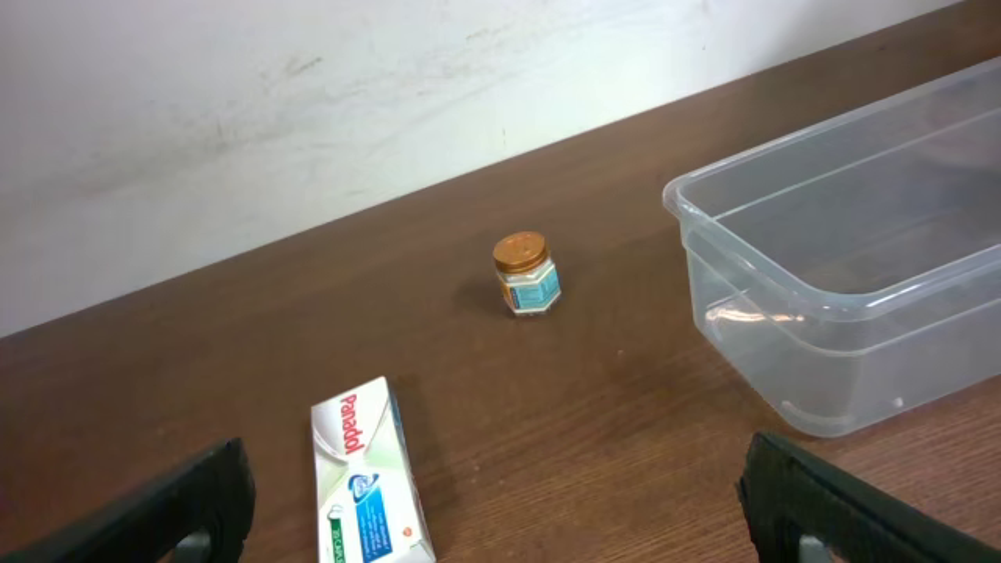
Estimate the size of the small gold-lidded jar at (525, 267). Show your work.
Actual size ≈ 6.2 cm
Opposite edges: (515, 233), (539, 313)
Size in pixels = √((539 - 515)² + (313 - 233)²) = 84 px
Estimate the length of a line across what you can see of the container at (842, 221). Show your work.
Actual size ≈ 15.7 cm
Opposite edges: (823, 124), (926, 401)
Size in pixels = √((926 - 823)² + (401 - 124)²) = 296 px
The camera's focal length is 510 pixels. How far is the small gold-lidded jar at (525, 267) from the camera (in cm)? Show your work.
Depth = focal length × actual size / size in pixels = 510 × 6.2 / 84 = 37.6 cm
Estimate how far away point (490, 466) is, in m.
0.286
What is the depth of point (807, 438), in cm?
25.4
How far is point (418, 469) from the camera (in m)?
0.296
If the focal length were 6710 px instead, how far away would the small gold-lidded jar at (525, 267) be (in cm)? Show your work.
Depth = focal length × actual size / size in pixels = 6710 × 6.2 / 84 = 495.3 cm
